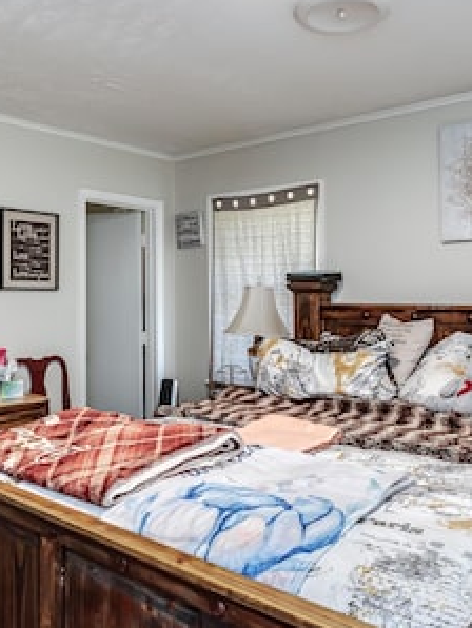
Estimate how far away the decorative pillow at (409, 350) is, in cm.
319.5
